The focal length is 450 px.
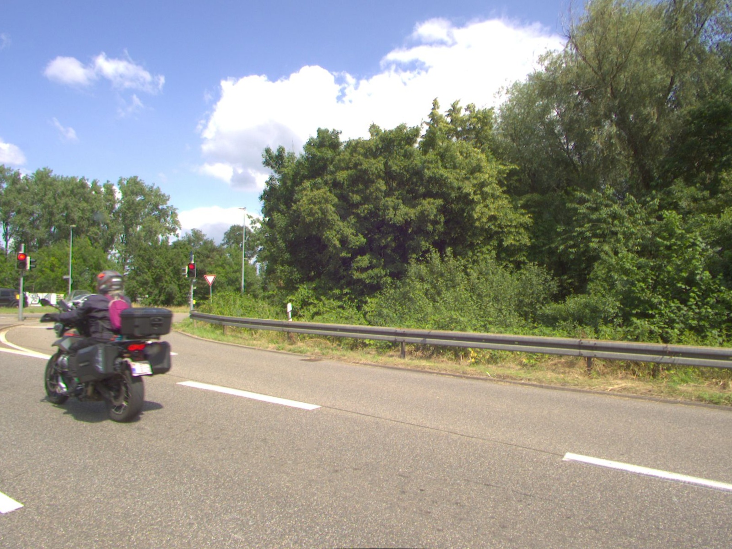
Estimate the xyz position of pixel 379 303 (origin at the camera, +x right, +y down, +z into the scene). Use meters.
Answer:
(0.67, 1.31, 21.29)

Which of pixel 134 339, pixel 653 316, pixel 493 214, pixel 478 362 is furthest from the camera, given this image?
pixel 493 214

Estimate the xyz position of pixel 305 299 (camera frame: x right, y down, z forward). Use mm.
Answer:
(-2975, 1187, 22158)

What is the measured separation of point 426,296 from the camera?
18507mm

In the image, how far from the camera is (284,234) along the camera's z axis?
2781 cm

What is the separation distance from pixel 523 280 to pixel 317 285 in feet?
34.3

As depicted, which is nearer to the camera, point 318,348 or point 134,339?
point 134,339

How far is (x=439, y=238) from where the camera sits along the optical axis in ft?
80.8

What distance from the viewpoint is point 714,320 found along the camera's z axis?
9500mm

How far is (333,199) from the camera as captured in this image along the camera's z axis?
21844mm

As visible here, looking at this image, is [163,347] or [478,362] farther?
[478,362]

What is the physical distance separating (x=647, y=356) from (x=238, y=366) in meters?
7.64

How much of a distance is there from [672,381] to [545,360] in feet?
7.68

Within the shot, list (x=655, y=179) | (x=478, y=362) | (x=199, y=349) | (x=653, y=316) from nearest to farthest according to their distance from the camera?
(x=478, y=362) → (x=653, y=316) → (x=199, y=349) → (x=655, y=179)

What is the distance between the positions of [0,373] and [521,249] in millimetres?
21855

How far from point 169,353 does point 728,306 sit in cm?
1117

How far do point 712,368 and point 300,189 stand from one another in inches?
862

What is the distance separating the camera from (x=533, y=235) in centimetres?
2391

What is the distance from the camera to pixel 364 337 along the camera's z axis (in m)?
10.9

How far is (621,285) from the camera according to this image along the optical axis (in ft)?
41.1

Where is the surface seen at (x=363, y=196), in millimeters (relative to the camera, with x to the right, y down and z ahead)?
(-114, -3604, 21739)

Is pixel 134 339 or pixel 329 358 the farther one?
pixel 329 358

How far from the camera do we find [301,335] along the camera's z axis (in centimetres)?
1425
